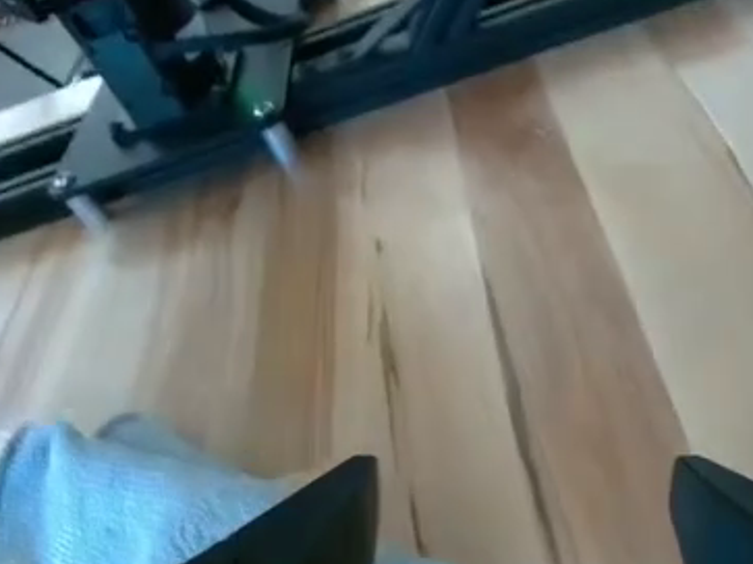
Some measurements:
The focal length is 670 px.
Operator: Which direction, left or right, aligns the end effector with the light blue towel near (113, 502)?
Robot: For the light blue towel near (113, 502), it's left.
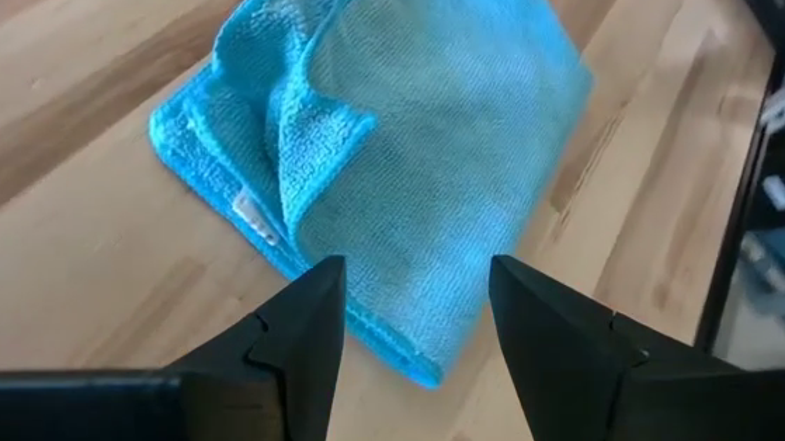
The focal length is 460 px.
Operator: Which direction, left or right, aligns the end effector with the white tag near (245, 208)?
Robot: For the white tag near (245, 208), it's left.
